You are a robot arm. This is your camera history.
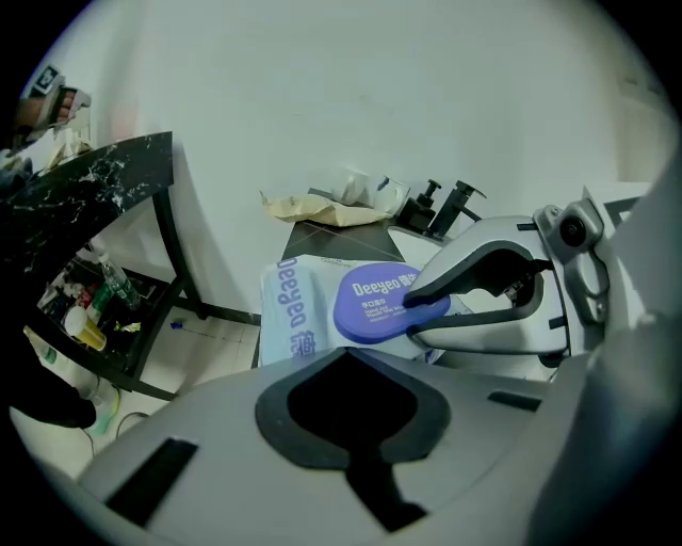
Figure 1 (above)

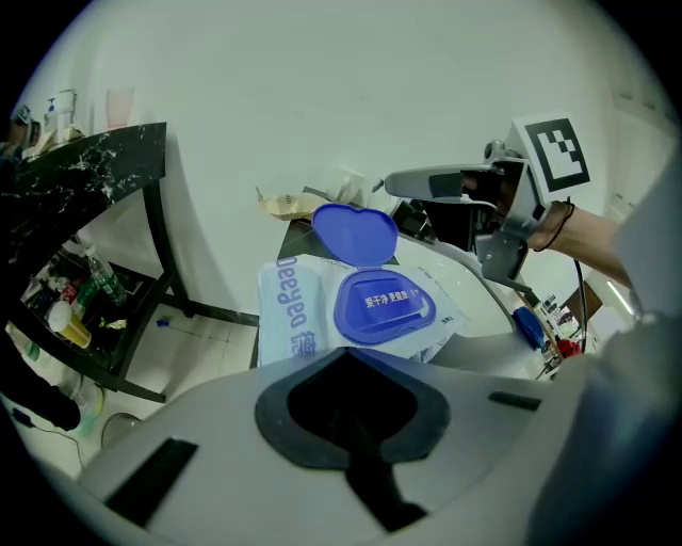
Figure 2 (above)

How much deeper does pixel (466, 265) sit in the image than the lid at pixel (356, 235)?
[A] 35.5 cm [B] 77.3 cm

A

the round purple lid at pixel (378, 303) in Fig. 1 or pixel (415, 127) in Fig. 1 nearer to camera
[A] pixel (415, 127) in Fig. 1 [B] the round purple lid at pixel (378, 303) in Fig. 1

B

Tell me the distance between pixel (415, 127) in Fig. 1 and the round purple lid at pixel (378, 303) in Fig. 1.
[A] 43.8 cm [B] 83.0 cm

A

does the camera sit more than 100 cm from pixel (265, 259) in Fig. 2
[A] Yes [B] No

B

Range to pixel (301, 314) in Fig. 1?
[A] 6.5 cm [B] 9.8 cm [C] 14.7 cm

B

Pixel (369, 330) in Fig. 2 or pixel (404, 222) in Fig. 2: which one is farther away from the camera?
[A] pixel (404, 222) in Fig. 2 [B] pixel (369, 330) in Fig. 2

A

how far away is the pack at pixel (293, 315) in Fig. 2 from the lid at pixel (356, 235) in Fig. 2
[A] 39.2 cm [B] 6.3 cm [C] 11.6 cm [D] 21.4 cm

C

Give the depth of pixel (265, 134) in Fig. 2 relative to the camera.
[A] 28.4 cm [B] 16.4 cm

A

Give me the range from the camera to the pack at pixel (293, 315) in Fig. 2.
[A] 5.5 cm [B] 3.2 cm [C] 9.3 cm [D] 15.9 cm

C

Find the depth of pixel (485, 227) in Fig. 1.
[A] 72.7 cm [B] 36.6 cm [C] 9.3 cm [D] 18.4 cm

C

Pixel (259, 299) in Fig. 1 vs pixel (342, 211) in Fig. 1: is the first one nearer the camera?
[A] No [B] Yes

A

